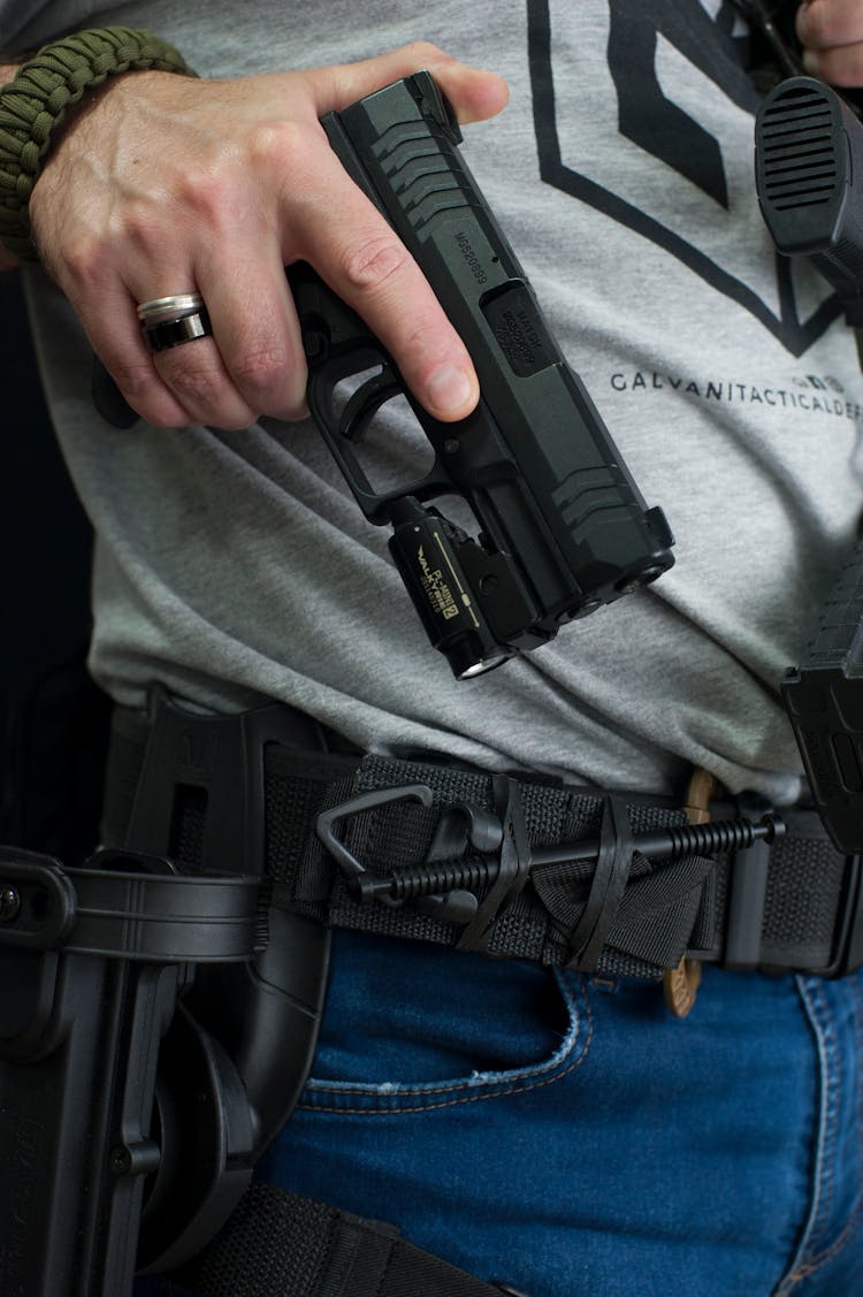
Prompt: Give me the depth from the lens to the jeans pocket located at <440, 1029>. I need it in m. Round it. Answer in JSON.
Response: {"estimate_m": 0.63}

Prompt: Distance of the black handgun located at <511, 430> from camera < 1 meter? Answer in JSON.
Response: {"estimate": true}

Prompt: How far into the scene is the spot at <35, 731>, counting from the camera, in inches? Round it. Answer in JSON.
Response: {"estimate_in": 33}

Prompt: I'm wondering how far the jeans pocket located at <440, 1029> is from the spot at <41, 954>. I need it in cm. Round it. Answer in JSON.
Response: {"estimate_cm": 14}

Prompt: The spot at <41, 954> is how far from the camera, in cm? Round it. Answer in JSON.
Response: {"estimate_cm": 58}

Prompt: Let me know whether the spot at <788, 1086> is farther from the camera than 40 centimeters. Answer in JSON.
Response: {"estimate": true}

